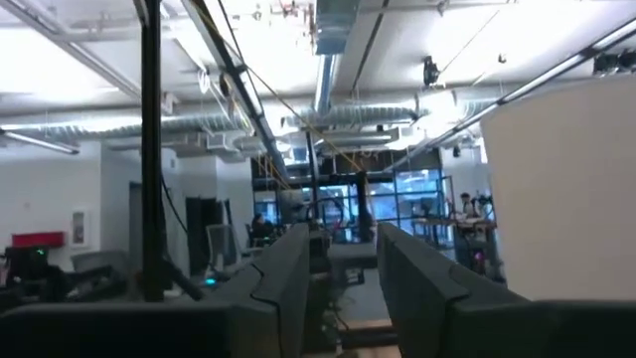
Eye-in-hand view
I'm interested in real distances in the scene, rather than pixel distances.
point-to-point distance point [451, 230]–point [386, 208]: 1.1 m
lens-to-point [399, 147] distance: 5.2 m
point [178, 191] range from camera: 4.9 m
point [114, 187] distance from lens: 4.5 m
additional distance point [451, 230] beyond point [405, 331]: 4.9 m
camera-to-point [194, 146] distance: 5.1 m
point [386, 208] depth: 5.0 m
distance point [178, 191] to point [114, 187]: 0.8 m
